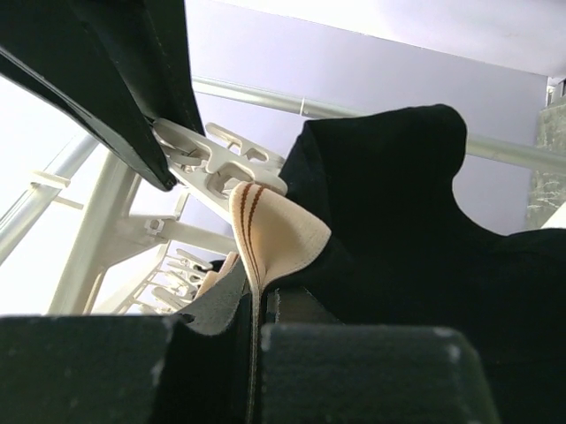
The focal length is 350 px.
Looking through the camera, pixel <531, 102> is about 56.0 cm away.
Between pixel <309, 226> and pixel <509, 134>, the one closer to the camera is pixel <309, 226>.
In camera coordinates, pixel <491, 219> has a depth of 53.0 cm.
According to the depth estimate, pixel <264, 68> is 57.0 cm from the camera.
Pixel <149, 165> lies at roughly 11.8 cm from the camera.
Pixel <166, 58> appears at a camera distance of 10.9 cm.
